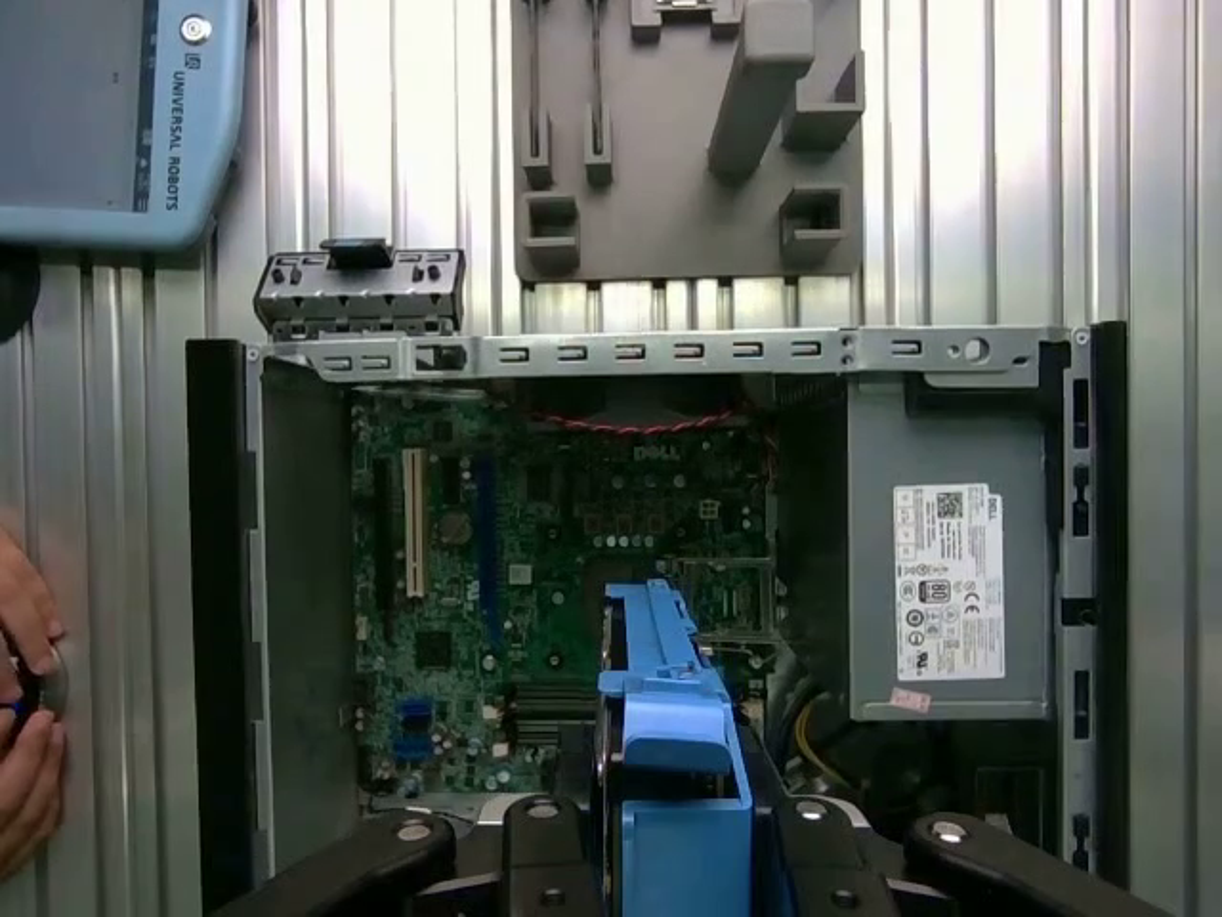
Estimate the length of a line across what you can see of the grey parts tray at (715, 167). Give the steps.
Actual size ≈ 20.3 cm
Edges: (516, 141), (860, 141)
Size in pixels = 860 - 516 = 344 px
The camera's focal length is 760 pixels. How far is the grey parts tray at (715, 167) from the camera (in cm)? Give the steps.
Distance = focal length · actual size / size in pixels = 760 · 20.3 / 344 = 44.8 cm
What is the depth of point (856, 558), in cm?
29.9
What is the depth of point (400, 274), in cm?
33.0
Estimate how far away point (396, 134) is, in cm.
45.8
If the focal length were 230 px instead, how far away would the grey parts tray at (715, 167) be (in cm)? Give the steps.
Distance = focal length · actual size / size in pixels = 230 · 20.3 / 344 = 13.6 cm
